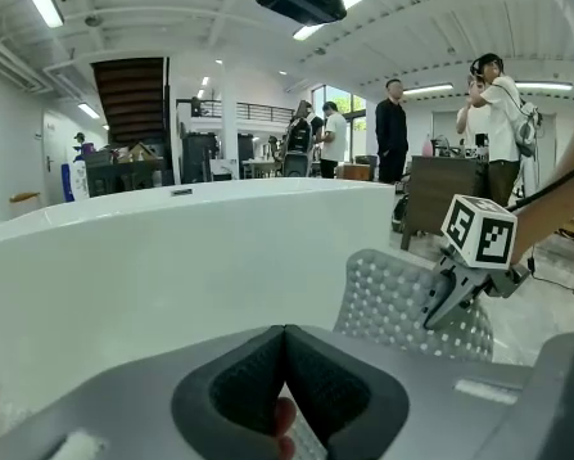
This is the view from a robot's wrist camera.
The white bathtub at (132, 274) and pixel (374, 61) are 4.8 m apart.
Of pixel (437, 131) and pixel (129, 235), the one nearer the lens is pixel (129, 235).
Along the camera's viewing axis, the white bathtub at (132, 274) is 0.3 m out.
From where the picture was taken, pixel (198, 288) is about 0.4 m away.
